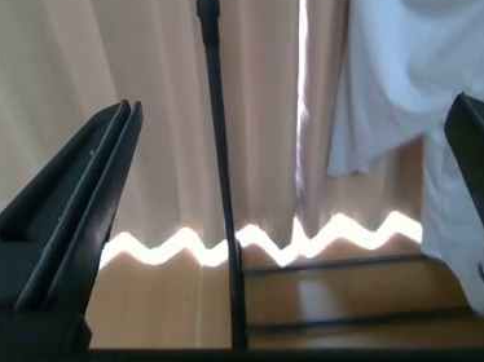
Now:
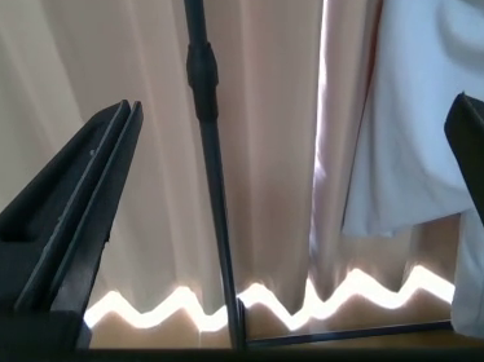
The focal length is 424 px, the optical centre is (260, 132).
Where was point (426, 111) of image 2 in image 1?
[389, 52]
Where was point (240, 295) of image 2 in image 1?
[237, 235]
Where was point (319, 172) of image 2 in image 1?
[302, 113]
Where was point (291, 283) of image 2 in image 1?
[281, 221]
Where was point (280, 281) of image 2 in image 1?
[271, 220]
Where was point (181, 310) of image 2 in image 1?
[185, 250]
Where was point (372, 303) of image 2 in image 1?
[353, 242]
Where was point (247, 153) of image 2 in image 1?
[244, 98]
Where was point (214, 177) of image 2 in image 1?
[215, 97]
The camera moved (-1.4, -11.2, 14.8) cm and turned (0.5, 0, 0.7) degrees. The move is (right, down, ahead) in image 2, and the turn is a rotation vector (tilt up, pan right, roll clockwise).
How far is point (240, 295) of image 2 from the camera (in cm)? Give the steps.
In image 1: (237, 235)
Lens distortion: small
Corrected for the turn = (237, 235) rotated by (-0.5, 0, -0.7) degrees = (238, 239)
Disparity in y = 239 − 295 = -56 px
Pixels from centre = 239 − 132 = 107 px
Depth = (focal length × move down − pixels from centre × move ahead) ÷ disparity = (424 × (-11.2) − 107 × 14.8) ÷ (-56) = (-4748.8 − 1583.6) ÷ (-56) = -6332.4 ÷ (-56) = 113.1 cm
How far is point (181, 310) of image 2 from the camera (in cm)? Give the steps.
In image 1: (185, 250)
Lens distortion: small
Corrected for the turn = (185, 250) rotated by (-0.5, 0, -0.7) degrees = (186, 255)
Disparity in y = 255 − 310 = -55 px
Pixels from centre = 255 − 132 = 123 px
Depth = (focal length × move down − pixels from centre × move ahead) ÷ disparity = (424 × (-11.2) − 123 × 14.8) ÷ (-55) = (-4748.8 − 1820.4) ÷ (-55) = -6569.2 ÷ (-55) = 119.4 cm
